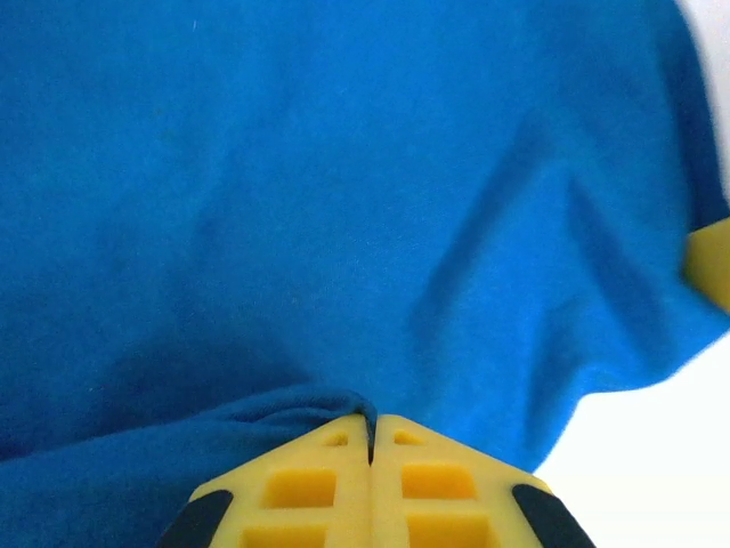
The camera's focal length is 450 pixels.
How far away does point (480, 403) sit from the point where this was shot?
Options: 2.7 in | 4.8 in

4.8 in

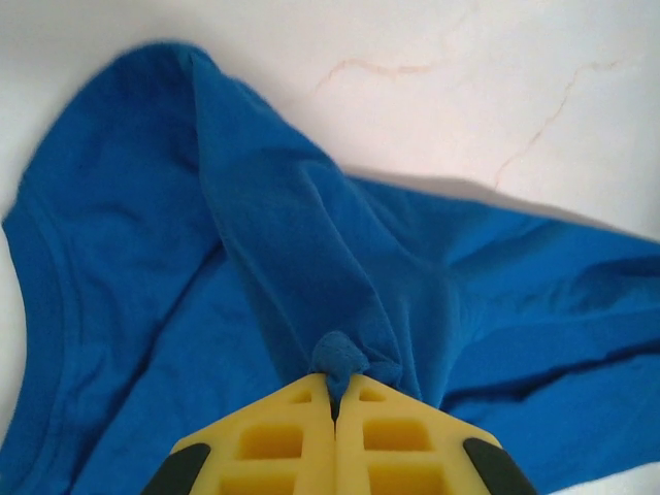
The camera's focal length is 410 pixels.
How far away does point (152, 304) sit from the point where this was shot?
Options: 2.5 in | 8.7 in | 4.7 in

8.7 in

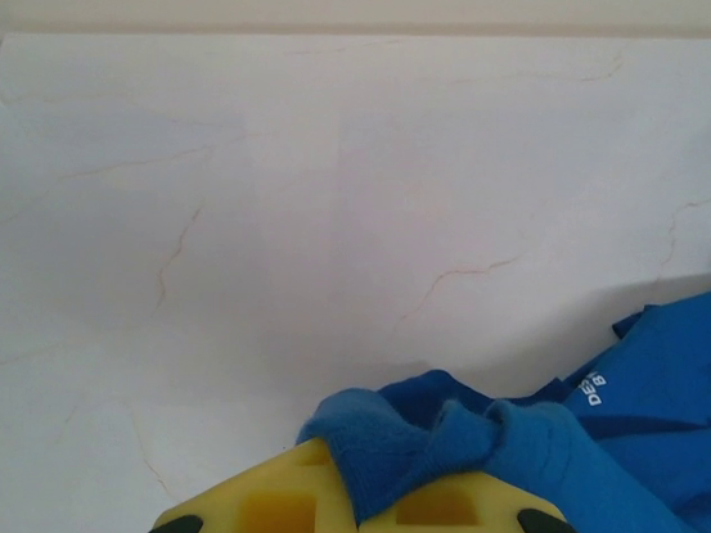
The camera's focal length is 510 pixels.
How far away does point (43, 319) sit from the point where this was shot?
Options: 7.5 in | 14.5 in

14.5 in

